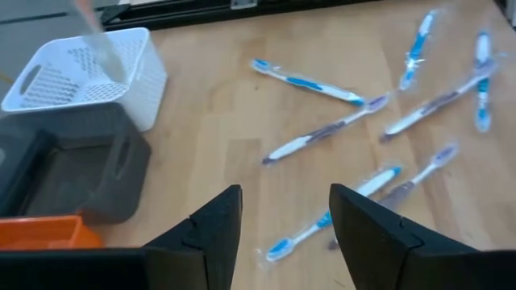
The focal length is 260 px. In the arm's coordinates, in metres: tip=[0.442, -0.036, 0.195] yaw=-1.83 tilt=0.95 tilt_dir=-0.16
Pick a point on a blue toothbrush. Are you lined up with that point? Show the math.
Blue toothbrush: pixel (282, 249)
Where the gripper would land, going straight down: (297, 270)
Offset right in the image ~ -0.014 m
Offset up in the image ~ 0.020 m
Image right, in the arm's axes = (cos(yaw), sin(yaw)) = (cos(-1.83), sin(-1.83)) = (-0.256, -0.967)
Image up, in the arm's axes = (-sin(yaw), cos(yaw)) = (0.967, -0.256)
Move = offset right * image right + offset up * image up = -0.014 * (-0.256, -0.967) + 0.020 * (0.967, -0.256) = (0.023, 0.008) m
Target = tip + move = (0.442, -0.036) + (0.023, 0.008) = (0.465, -0.028) m
Distance to move = sqrt(0.023**2 + 0.008**2) = 0.024 m
Lined up (within 0.02 m)? 0.024 >= 0.02, so no
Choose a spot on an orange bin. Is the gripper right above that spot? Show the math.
Orange bin: pixel (45, 233)
Where the gripper would land, going straight down: (297, 270)
Offset right in the image ~ -0.296 m
Offset up in the image ~ 0.044 m
Image right, in the arm's axes = (cos(yaw), sin(yaw)) = (cos(-1.83), sin(-1.83)) = (-0.256, -0.967)
Image up, in the arm's axes = (-sin(yaw), cos(yaw)) = (0.967, -0.256)
Move = offset right * image right + offset up * image up = -0.296 * (-0.256, -0.967) + 0.044 * (0.967, -0.256) = (0.118, 0.275) m
Target = tip + move = (0.442, -0.036) + (0.118, 0.275) = (0.560, 0.239) m
Distance to move = sqrt(0.118**2 + 0.275**2) = 0.299 m
Lined up (within 0.02 m)? 0.299 >= 0.02, so no
